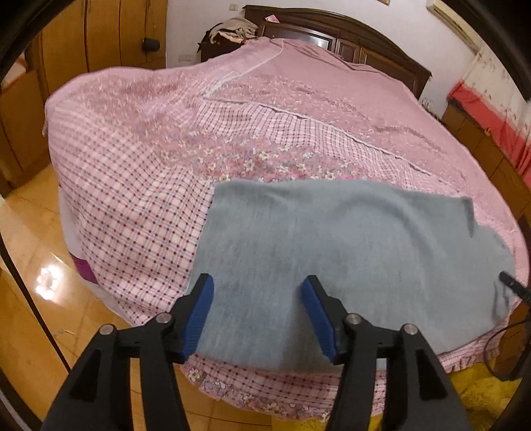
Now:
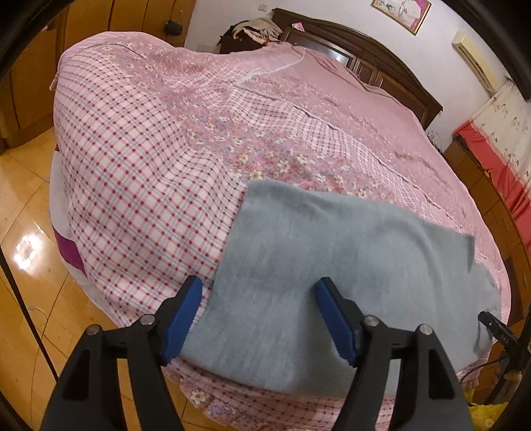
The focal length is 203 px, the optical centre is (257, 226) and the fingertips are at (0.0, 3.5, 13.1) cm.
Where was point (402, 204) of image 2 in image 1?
[379, 178]
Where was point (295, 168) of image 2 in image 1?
[259, 165]
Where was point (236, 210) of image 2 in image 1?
[208, 211]
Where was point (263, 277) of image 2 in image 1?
[230, 264]
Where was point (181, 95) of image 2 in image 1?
[152, 122]
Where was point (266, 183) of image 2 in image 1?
[229, 184]
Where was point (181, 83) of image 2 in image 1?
[155, 107]
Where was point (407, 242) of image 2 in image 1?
[379, 215]
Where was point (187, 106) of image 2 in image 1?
[159, 130]
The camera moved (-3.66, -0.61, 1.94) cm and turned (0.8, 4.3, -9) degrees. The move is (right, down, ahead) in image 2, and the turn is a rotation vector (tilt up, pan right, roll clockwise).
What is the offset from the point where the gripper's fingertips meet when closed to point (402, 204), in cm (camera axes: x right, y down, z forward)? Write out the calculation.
In image 1: (379, 178)
Lens distortion: too large to triangulate
Depth ≈ 19.2 cm
Right of the camera ≈ 16.9 cm
Down from the camera ≈ -2.6 cm
Offset = (right, down, depth) - fingertips = (16.9, -2.6, 19.2) - (0.0, 3.5, 13.1) = (16.9, -6.1, 6.1) cm
Between the fingers? no
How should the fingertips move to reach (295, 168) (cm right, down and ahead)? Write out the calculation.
In image 1: (259, 165)
Lens distortion: small
With the camera's turn undone = (259, 165) rotated by (-0.8, -4.3, 9) degrees = (253, 168)
Disparity in x = 253 - 295 = -42 px
Pixels from centre = 253 - 257 = -4 px
Depth = (focal length · move right - pixels from centre · move ahead) / disparity = (203 · (-3.66) - (-4) · 1.94) / (-42) = (-742.98 - (-7.76)) / (-42) = -735.22 / (-42) = 17.5 cm
Right of the camera ≈ 3.5 cm
Down from the camera ≈ -5.2 cm
Offset = (right, down, depth) - fingertips = (3.5, -5.2, 17.5) - (0.0, 3.5, 13.1) = (3.5, -8.7, 4.4) cm
Between the fingers? no
